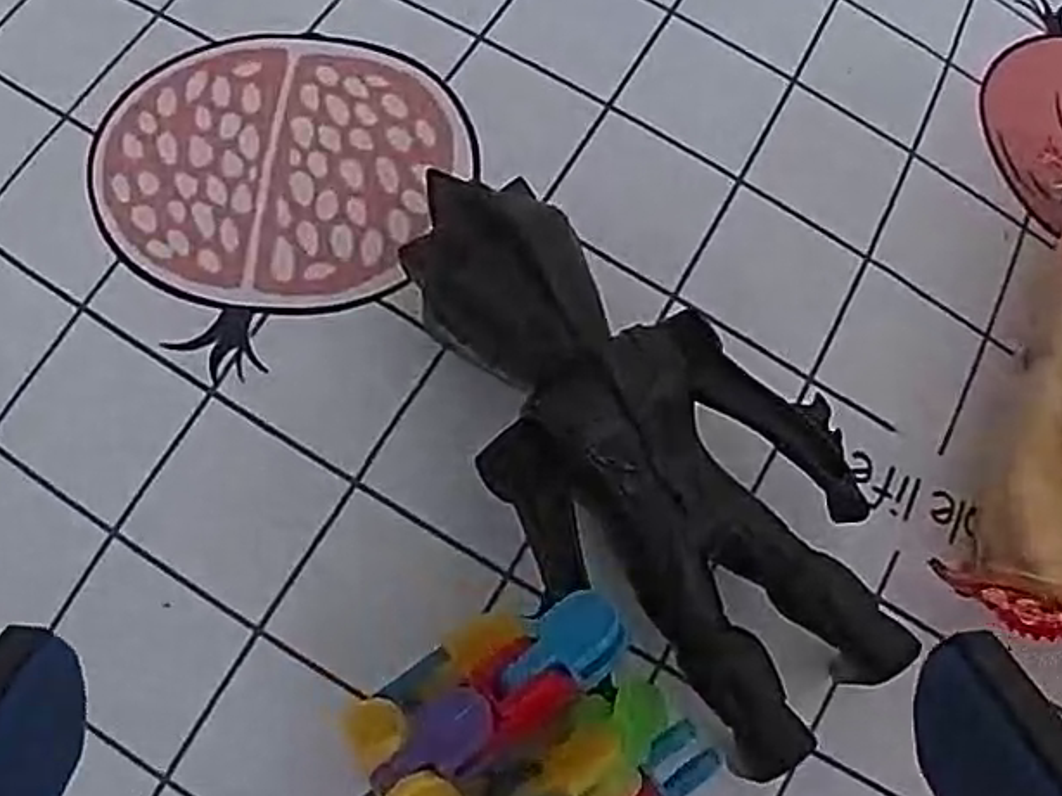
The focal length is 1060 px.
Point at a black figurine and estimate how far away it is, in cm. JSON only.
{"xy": [606, 433], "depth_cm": 15.6}
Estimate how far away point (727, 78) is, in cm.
20.6
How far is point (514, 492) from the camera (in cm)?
15.7
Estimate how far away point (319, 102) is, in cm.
19.5
